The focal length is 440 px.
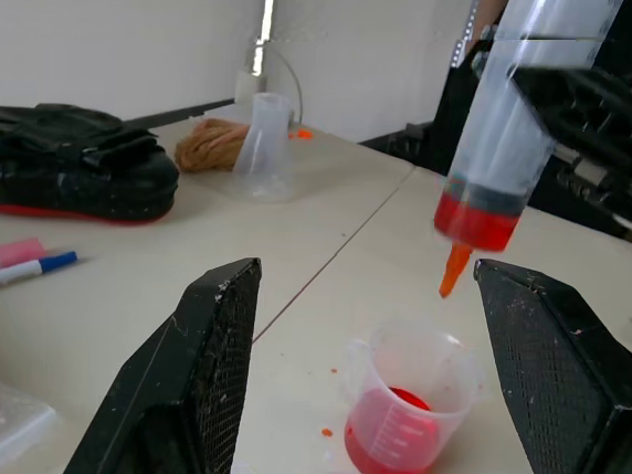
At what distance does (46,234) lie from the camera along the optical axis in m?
0.425

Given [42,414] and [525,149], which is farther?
[42,414]

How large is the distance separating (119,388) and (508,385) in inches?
2.77

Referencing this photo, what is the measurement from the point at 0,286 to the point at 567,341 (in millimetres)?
417

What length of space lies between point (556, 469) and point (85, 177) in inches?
18.10

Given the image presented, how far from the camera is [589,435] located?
61mm

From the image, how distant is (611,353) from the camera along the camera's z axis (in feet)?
0.207

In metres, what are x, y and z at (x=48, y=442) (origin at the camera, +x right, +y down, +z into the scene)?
(-0.160, 0.123, 0.262)

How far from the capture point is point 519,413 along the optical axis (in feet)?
0.261

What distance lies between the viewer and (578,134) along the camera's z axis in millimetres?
169

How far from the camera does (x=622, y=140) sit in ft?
0.554

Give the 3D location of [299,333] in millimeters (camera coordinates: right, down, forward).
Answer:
(-14, 86, 389)

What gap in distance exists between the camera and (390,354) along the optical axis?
0.985 ft

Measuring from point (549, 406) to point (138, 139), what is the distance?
0.477 metres

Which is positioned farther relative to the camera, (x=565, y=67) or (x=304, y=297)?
(x=304, y=297)

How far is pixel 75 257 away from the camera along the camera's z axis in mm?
402

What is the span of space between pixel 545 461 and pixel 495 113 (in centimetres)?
14.7

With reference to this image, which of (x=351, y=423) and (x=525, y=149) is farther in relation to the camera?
(x=351, y=423)

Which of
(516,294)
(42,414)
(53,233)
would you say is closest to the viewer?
(516,294)

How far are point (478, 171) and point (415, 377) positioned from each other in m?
0.172

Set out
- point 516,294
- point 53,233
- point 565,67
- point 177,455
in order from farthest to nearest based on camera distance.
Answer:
point 53,233
point 565,67
point 516,294
point 177,455

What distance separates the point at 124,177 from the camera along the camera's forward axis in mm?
448

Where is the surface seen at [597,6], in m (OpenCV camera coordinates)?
(0.106, -0.087, 0.160)
